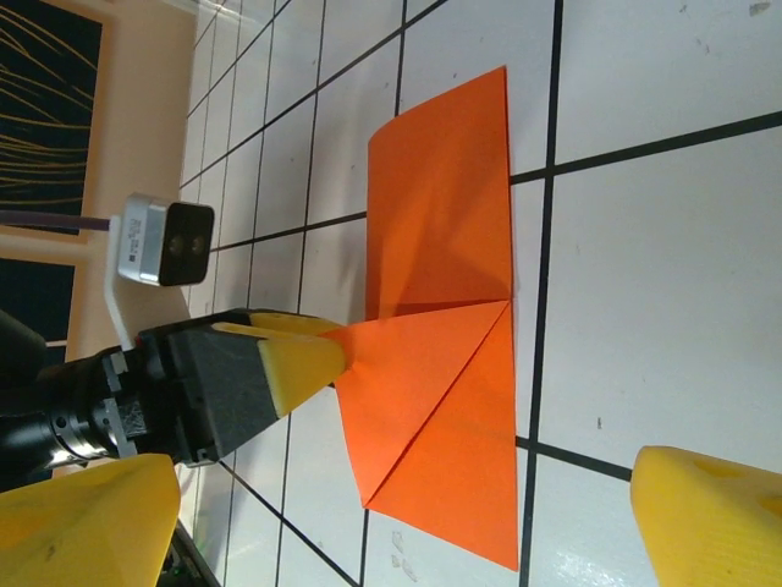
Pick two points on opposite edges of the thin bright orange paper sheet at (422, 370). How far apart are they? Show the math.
Real size ≈ 20.2 cm
Edges: (416, 107), (426, 530)
Size in the image = √((426 - 416)² + (530 - 107)²) = 423 px
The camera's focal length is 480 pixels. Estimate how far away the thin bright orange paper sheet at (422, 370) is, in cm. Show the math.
Depth = focal length · real size / size in the image = 480 · 20.2 / 423 = 22.9 cm
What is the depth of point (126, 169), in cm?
70.1
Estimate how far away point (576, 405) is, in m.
0.16
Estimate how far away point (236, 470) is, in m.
0.41
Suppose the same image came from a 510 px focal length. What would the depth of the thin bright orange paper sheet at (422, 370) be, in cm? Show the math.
Depth = focal length · real size / size in the image = 510 · 20.2 / 423 = 24.4 cm
